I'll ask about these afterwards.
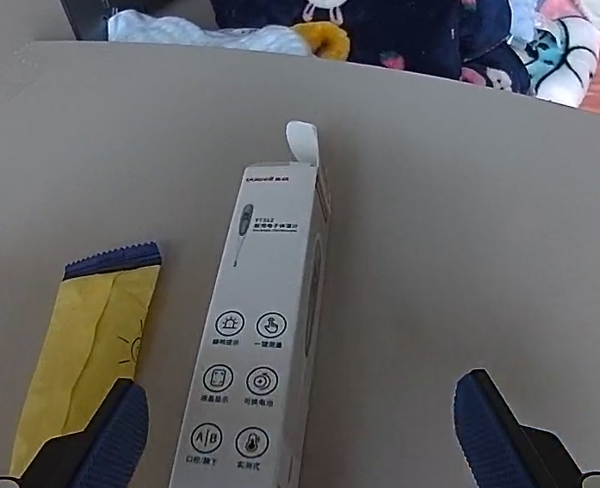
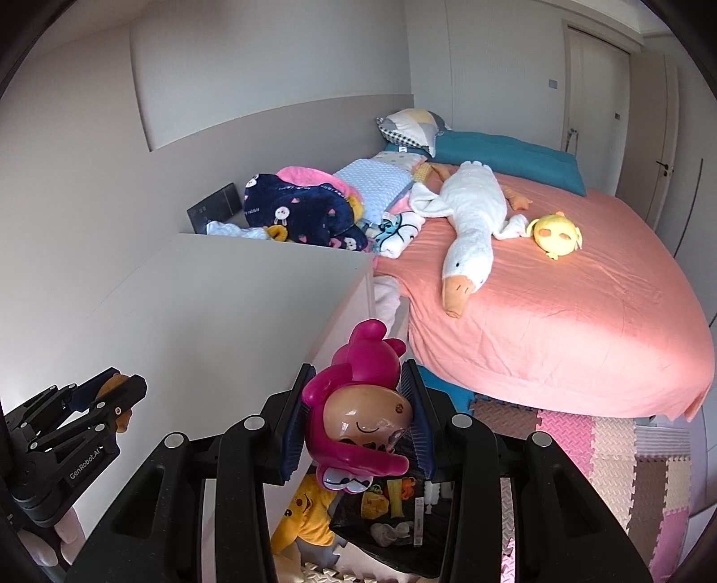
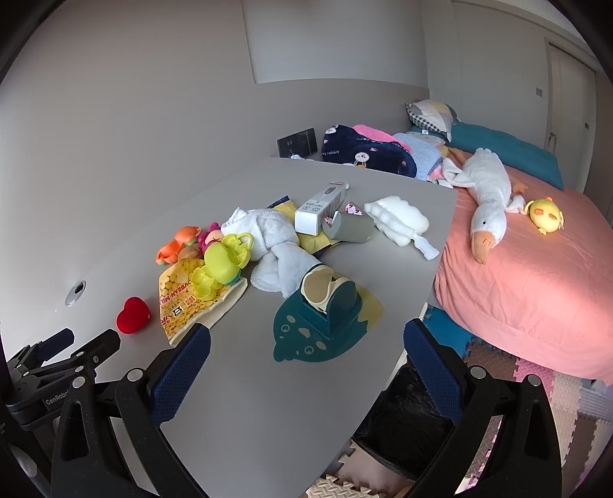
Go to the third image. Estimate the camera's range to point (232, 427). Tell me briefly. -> In camera coordinates, point (232, 427) has a depth of 13.9 cm.
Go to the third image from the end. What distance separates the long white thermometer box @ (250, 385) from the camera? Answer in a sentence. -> Seen from the camera, the long white thermometer box @ (250, 385) lies at a depth of 13.6 cm.
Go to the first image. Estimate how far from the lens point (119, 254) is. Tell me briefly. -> Point (119, 254) has a depth from the camera of 19.1 cm.
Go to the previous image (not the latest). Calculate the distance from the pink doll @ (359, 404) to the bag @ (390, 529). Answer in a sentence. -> Between the pink doll @ (359, 404) and the bag @ (390, 529), the distance is 80.0 cm.
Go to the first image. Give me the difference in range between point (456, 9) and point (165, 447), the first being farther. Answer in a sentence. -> Subtracting the depth of point (165, 447) from that of point (456, 9) gives 24.0 cm.
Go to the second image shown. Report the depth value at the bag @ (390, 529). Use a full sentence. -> The camera's distance to the bag @ (390, 529) comes out to 58.8 cm.
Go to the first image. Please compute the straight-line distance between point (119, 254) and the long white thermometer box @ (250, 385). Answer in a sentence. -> The Euclidean distance from point (119, 254) to the long white thermometer box @ (250, 385) measures 8.5 cm.
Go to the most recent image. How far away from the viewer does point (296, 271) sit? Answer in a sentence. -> From where the picture was taken, point (296, 271) is about 23.0 cm away.
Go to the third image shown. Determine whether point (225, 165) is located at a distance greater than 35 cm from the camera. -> yes
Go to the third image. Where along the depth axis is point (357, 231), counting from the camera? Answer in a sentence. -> From where the picture was taken, point (357, 231) is about 26.0 cm away.
